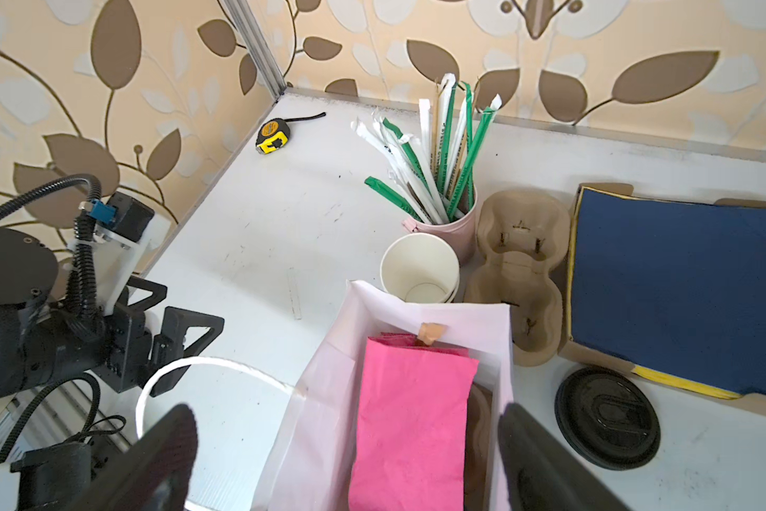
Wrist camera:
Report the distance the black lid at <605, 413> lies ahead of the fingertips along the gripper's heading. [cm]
17.9 centimeters forward.
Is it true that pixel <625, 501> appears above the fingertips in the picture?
No.
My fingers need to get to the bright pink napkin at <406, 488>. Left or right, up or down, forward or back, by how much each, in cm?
That's 4.7 centimeters to the right, 19.6 centimeters down and 9.3 centimeters forward.
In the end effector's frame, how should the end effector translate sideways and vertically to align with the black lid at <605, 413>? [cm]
Aligning the claw with the black lid at <605, 413> in the gripper's own frame takes 26.4 centimeters to the right and 23.0 centimeters down.
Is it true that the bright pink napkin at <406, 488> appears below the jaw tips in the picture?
Yes.
